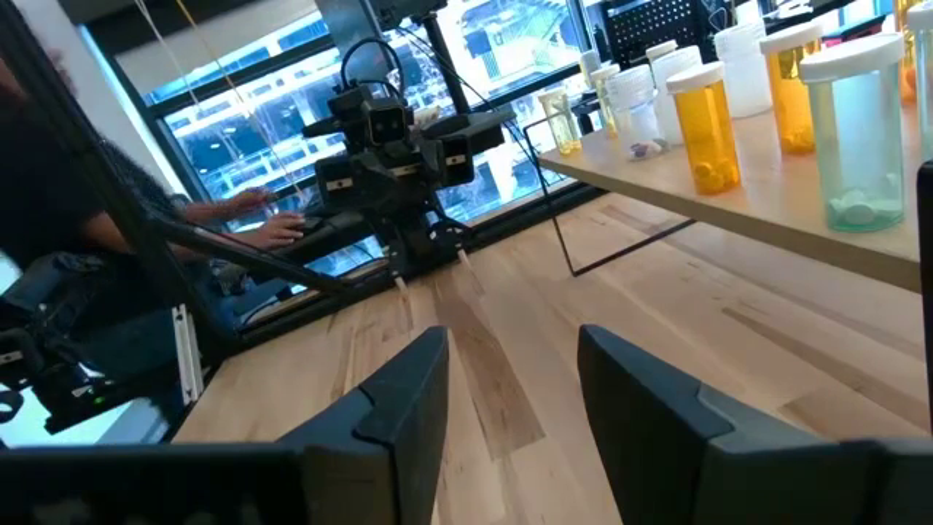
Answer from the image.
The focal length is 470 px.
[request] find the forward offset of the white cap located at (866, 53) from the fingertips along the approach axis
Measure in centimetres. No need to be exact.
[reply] 7 cm
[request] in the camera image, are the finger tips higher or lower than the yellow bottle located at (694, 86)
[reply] Lower
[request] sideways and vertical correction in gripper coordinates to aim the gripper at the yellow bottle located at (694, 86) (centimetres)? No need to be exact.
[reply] Right: 9 cm, up: 6 cm
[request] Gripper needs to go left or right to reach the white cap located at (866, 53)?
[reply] Right
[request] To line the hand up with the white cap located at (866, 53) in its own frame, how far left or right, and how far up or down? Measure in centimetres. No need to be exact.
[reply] Right: 11 cm, up: 7 cm
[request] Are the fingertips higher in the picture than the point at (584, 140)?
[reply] No
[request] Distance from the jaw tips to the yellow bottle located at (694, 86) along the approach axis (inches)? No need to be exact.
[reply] 5 in
